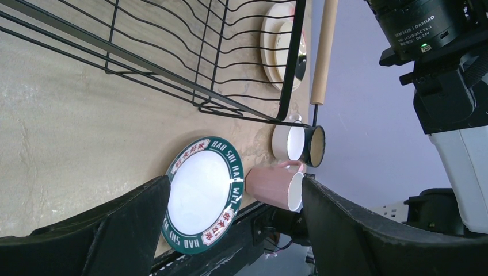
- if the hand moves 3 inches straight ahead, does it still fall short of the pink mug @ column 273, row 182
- Yes.
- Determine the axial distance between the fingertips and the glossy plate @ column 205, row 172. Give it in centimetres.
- 16.9 centimetres.
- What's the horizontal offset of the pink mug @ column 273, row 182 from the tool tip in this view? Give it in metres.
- 0.061 metres to the right.
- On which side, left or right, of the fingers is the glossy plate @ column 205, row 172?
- Left.
